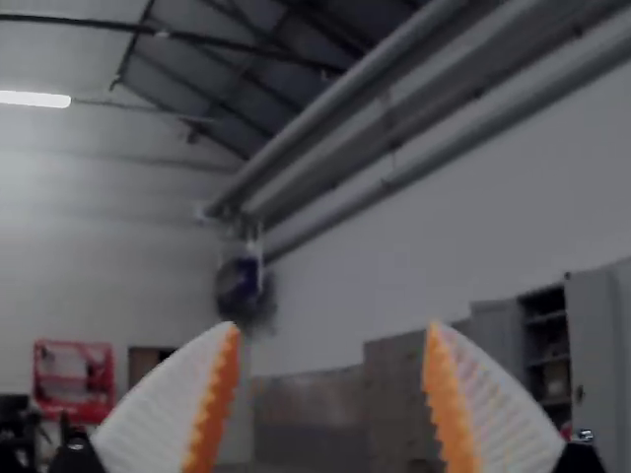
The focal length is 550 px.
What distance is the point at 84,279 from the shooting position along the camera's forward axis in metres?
5.06

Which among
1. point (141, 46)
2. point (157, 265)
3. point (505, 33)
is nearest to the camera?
point (505, 33)

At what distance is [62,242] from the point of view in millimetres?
4881

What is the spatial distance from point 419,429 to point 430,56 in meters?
2.95

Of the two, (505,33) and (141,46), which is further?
(141,46)

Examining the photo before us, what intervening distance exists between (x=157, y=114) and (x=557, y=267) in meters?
4.42

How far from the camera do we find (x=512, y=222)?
3.61 meters

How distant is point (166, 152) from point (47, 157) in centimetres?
155.6

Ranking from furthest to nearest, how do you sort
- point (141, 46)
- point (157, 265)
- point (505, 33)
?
point (157, 265)
point (141, 46)
point (505, 33)

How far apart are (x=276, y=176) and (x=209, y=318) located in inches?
77.33

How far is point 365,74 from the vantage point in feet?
12.31

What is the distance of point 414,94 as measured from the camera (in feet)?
12.18

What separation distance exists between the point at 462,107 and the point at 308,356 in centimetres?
305.1

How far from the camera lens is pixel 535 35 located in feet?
9.64

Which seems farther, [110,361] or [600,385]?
[110,361]

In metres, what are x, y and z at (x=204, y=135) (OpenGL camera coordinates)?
(-1.387, 1.307, -6.184)

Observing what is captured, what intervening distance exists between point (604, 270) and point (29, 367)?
5013 millimetres

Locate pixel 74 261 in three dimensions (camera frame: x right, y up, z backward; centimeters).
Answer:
(-249.7, -15.0, -497.2)

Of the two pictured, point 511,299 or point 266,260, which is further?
point 266,260

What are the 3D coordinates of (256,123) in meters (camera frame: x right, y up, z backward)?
(-0.733, 1.370, -5.924)

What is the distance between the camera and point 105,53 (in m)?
4.47

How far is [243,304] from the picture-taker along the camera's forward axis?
22.261ft

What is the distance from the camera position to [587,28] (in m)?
2.77
